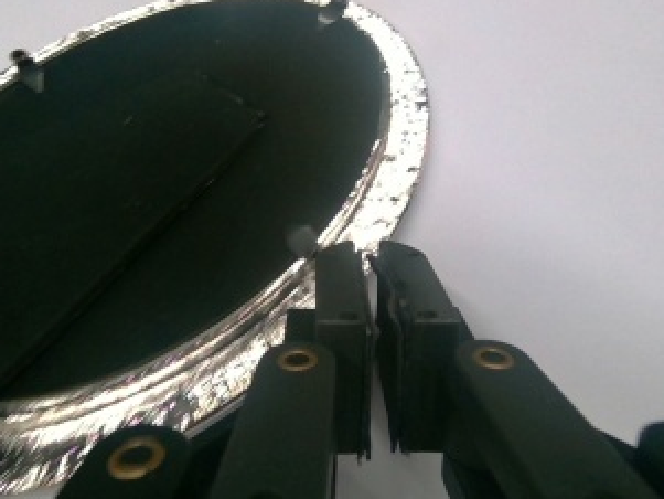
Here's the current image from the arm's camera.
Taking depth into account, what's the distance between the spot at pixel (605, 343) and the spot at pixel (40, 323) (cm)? Around 12.6 cm.
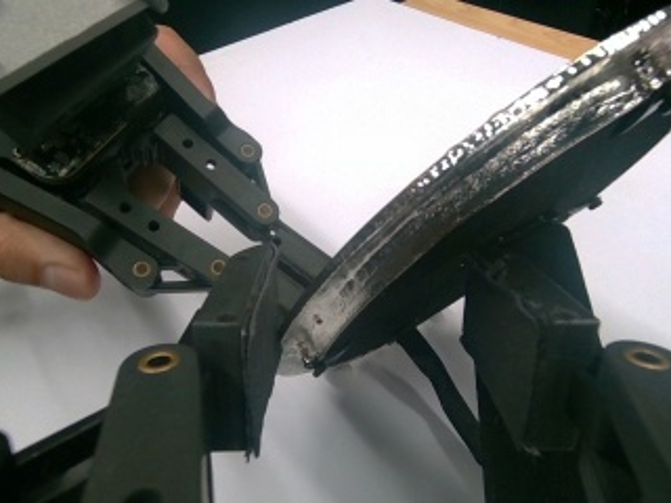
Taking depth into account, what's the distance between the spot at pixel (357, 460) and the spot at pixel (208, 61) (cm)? Around 41.6 cm.
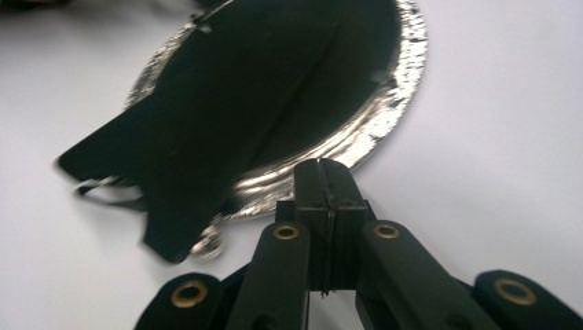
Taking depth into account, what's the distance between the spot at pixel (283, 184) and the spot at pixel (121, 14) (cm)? Around 17.1 cm.
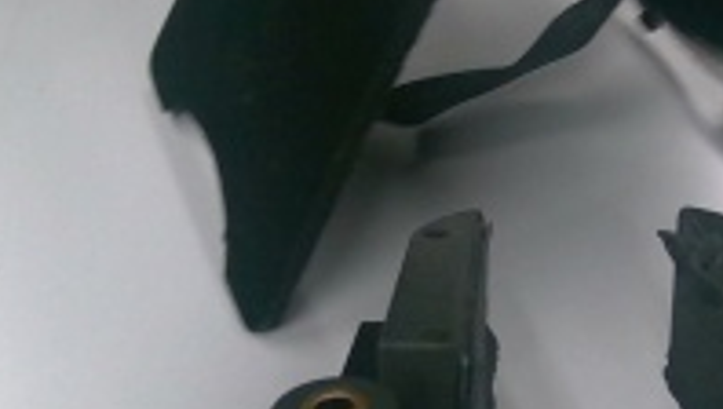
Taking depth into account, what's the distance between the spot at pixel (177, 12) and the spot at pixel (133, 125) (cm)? Around 2.5 cm.
